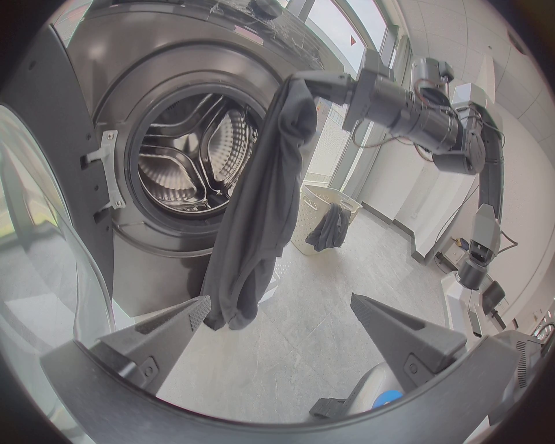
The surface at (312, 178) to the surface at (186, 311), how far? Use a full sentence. The 3D distance between the surface at (312, 178) and the surface at (186, 311) comes to 1797 millimetres.
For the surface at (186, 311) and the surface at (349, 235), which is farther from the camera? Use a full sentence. Of the surface at (186, 311) and the surface at (349, 235), the one farther from the camera is the surface at (349, 235).
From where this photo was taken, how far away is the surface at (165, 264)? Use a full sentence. The camera depth at the surface at (165, 264) is 302 millimetres.
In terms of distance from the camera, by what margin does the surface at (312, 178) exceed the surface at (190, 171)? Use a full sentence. With the surface at (190, 171) set to zero depth, the surface at (312, 178) sits at 1220 millimetres.
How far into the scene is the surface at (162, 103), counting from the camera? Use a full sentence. The surface at (162, 103) is at a depth of 149 millimetres.
